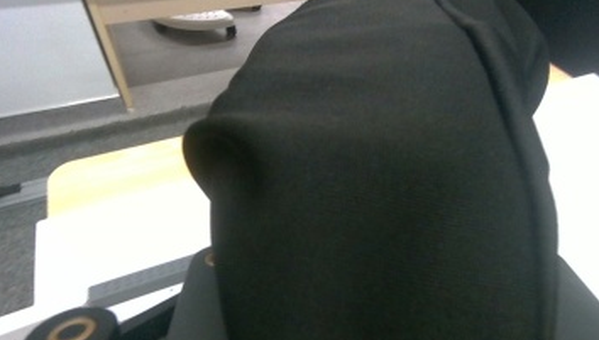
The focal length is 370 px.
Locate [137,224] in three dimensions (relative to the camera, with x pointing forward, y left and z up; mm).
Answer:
(353, 153, -52)

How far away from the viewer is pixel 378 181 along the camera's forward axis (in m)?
0.060

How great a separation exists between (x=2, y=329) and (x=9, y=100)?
134.0cm

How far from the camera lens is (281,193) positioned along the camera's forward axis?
6.4cm

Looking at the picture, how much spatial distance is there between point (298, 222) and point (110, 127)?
147.2cm

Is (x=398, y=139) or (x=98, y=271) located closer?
(x=398, y=139)

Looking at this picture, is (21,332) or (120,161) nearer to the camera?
(21,332)

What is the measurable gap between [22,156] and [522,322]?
1.534m

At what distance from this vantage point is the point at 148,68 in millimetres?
1611

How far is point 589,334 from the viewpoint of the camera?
60 mm

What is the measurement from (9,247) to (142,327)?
3.998ft

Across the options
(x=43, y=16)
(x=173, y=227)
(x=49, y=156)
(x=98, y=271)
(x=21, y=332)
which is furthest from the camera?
(x=49, y=156)

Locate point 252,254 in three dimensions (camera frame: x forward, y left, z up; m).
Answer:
(0.067, 0.008, -0.015)

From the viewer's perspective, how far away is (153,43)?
5.766ft

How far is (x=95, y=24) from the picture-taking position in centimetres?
118.0

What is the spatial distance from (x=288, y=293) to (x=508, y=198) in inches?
1.58

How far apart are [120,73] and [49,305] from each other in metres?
1.290

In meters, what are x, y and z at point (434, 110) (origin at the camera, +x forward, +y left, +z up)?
(0.063, -0.024, 0.010)

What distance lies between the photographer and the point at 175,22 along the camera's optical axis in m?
1.705

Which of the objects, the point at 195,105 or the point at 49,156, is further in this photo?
the point at 195,105

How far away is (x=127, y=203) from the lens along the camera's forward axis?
0.370m

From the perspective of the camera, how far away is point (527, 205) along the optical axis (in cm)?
6.0

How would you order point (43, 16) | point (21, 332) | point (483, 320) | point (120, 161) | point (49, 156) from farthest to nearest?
point (49, 156) → point (43, 16) → point (120, 161) → point (21, 332) → point (483, 320)
